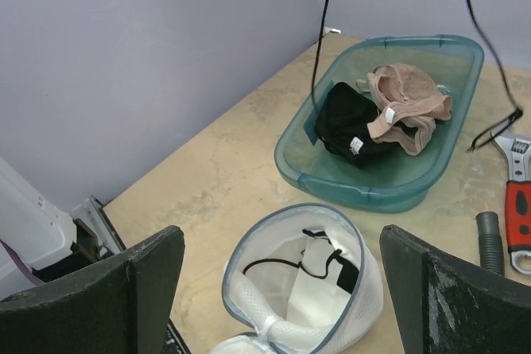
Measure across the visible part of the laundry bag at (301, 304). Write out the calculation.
Real size ~ 16.4 cm
Edges: (222, 282), (372, 325)
Size in the image = sqrt((372 - 222)**2 + (325 - 282)**2) = 156 px
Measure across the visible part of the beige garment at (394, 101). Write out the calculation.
Real size ~ 14.4 cm
Edges: (368, 75), (430, 137)
Size in the image = sqrt((430 - 368)**2 + (137 - 75)**2) = 88 px
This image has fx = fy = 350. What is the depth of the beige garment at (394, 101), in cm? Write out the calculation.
Distance = focal length * real size / size in the image = 350 * 14.4 / 88 = 57.3 cm
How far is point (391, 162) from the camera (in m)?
0.55
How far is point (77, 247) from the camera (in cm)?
44.4
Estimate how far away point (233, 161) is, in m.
0.69
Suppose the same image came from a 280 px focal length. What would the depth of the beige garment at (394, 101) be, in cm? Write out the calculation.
Distance = focal length * real size / size in the image = 280 * 14.4 / 88 = 45.8 cm
